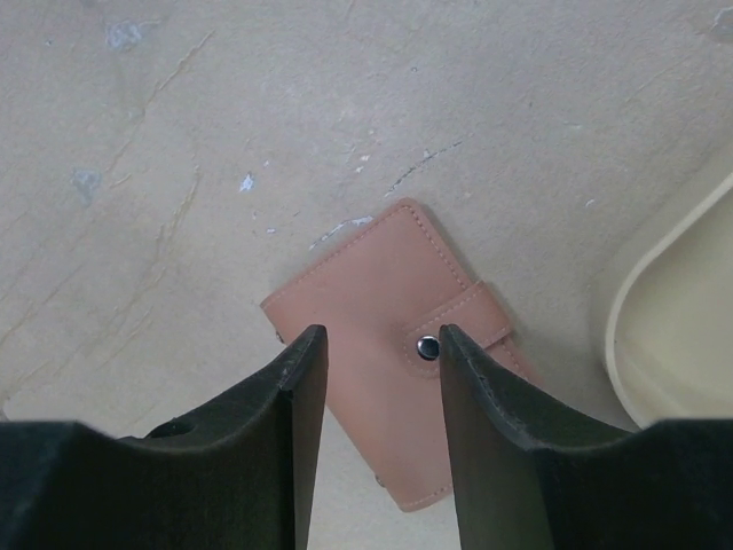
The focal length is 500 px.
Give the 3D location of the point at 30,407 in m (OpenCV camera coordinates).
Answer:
(-0.179, 0.071, 0.269)

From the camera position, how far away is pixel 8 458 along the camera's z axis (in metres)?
0.033

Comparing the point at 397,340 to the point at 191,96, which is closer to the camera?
the point at 397,340

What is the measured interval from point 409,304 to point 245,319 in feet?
0.253

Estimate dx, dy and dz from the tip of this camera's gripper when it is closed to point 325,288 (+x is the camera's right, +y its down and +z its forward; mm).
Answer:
(-21, -12, 56)

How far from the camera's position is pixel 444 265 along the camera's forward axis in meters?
0.190

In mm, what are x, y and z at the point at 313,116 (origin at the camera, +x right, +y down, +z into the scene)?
(-21, -64, 203)

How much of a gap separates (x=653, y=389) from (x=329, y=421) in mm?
132

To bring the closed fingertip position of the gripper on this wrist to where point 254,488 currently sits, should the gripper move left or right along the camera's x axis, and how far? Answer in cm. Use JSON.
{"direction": "left", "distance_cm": 2.0}

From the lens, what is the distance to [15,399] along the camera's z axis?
27.1cm

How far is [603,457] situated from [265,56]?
0.671ft

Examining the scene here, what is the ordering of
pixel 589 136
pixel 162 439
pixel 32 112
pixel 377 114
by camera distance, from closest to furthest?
1. pixel 162 439
2. pixel 589 136
3. pixel 377 114
4. pixel 32 112

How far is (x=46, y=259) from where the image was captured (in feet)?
0.825

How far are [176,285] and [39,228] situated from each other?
0.081 m

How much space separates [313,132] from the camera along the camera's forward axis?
20.4 cm

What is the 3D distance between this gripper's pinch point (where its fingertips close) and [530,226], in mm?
77

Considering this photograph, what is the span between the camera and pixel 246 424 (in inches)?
3.01

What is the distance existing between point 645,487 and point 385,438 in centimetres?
17.6

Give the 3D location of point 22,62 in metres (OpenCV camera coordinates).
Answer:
(-0.162, -0.100, 0.240)

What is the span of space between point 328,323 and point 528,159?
102 millimetres

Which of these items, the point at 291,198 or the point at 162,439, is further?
the point at 291,198

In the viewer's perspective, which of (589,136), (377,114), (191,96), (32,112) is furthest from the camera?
(32,112)

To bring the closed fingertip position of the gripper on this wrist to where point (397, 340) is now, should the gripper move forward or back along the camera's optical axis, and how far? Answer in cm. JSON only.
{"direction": "forward", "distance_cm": 4.8}

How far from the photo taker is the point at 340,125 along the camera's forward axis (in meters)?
0.201

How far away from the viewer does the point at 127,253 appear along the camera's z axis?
237 mm

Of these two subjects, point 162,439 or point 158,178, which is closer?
point 162,439

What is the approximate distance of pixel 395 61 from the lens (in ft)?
0.629
